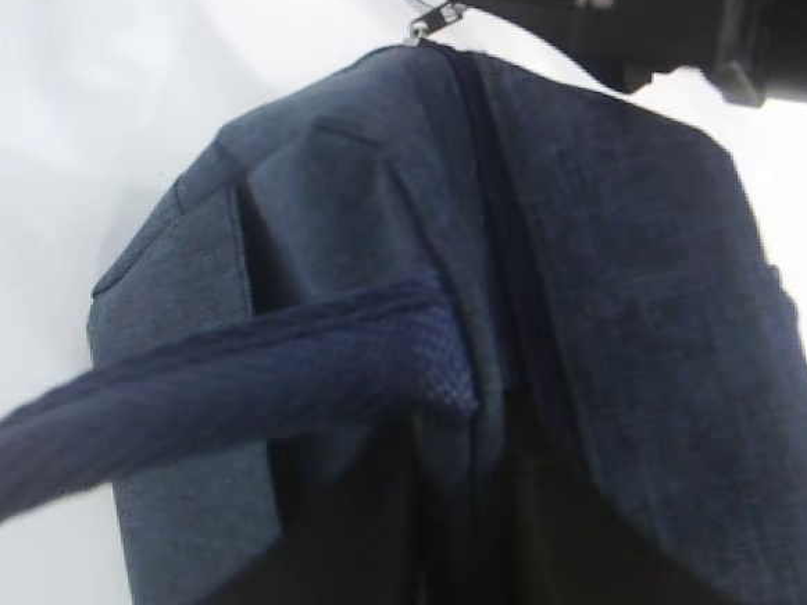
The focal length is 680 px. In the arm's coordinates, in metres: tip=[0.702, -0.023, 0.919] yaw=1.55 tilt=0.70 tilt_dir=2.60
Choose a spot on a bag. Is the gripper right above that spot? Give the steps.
Bag: at (625, 296)
Spot straight below the gripper: (301, 438)
Error right in the picture: about 0.015 m
Error up in the picture: about 0.025 m
Picture right, in the arm's axes = (cos(yaw), sin(yaw)) = (cos(1.55), sin(1.55)) = (0.021, 1.000)
Picture up, in the arm's axes = (-sin(yaw), cos(yaw)) = (-1.000, 0.021)
Move = error right * picture right + error up * picture up = 0.015 * (0.021, 1.000) + 0.025 * (-1.000, 0.021) = (-0.025, 0.016) m
Goal = tip + move = (0.702, -0.023) + (-0.025, 0.016) = (0.677, -0.007) m
Length of the move = sqrt((-0.025)^2 + 0.016^2) = 0.030 m
Lined up (within 0.02 m)? 0.030 >= 0.02, so no
